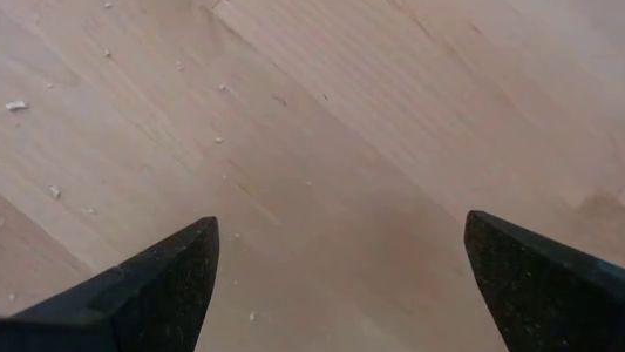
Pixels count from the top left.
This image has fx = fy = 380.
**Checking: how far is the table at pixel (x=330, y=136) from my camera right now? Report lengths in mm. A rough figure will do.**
Looks like 138 millimeters.

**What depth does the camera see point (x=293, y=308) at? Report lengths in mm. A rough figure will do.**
Somewhere near 134 millimeters.

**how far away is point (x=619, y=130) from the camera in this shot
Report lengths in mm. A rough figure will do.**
I'd estimate 149 millimeters.

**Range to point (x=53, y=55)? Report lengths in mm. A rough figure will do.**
130 millimeters.

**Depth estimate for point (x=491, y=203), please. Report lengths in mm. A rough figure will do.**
The camera is 143 millimeters from point (x=491, y=203).

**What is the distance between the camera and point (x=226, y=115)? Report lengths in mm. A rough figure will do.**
The depth is 135 millimeters.

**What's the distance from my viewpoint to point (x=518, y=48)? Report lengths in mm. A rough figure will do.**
It's roughly 147 millimeters from the lens.

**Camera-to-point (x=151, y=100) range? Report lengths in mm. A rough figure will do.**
It's about 132 millimeters away.

